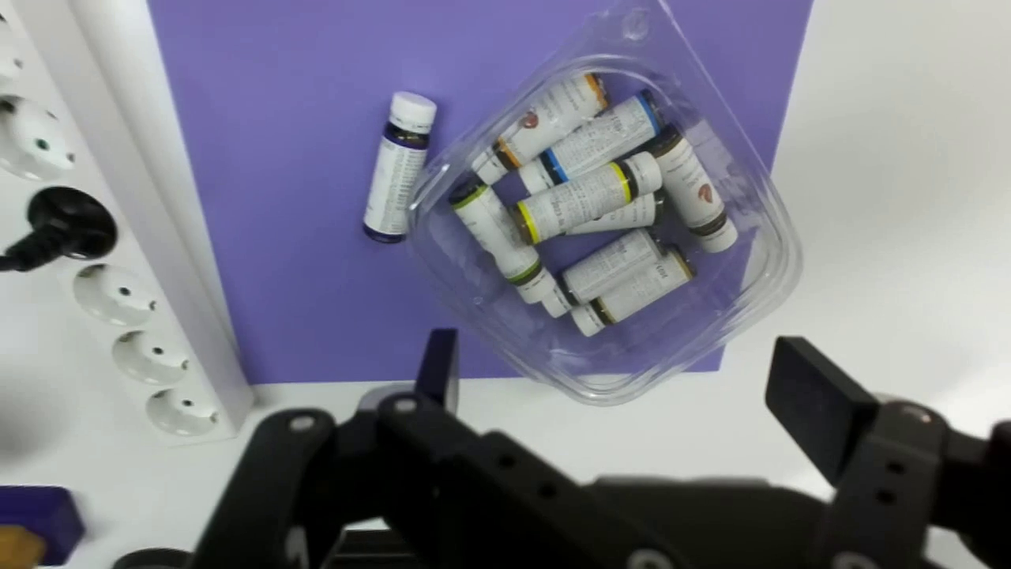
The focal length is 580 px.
### narrower than 4.5 cm, the loose cylindrical white-capped vial near <396, 178>?
Options: Yes | No
Yes

### which one is more distant the long white power strip near <136, 254> or the flat purple sheet near <284, 261>
Options: the long white power strip | the flat purple sheet
the flat purple sheet

### Tell me the actual length of the loose cylindrical white-capped vial near <396, 178>.
Options: 7.9 cm | 12.7 cm | 4.9 cm
7.9 cm

